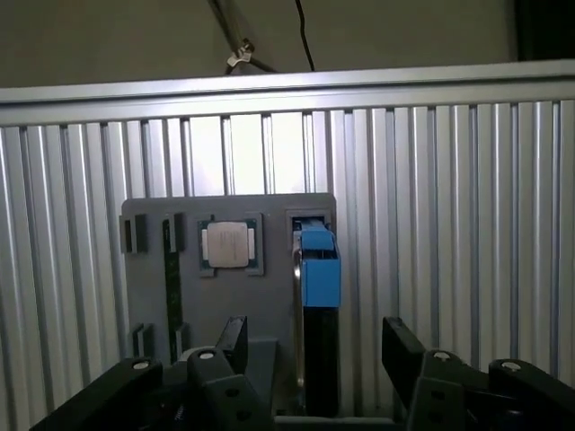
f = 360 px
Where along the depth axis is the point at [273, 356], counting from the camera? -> Somewhere near 323mm.
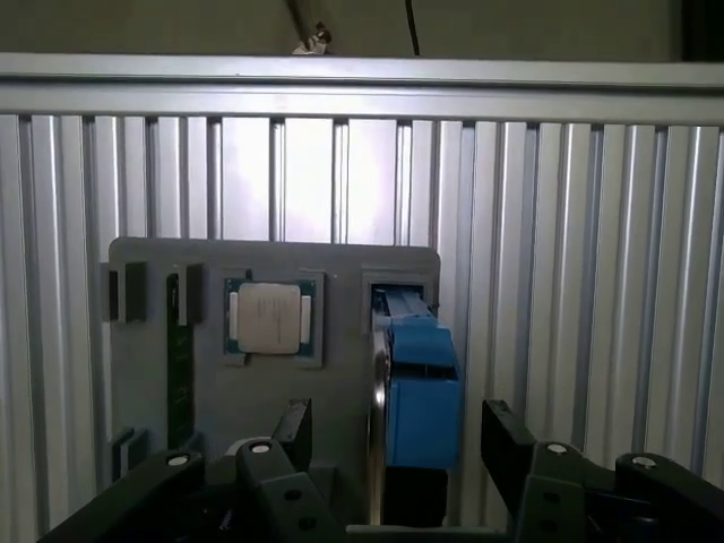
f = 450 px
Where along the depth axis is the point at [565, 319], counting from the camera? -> Somewhere near 284mm.
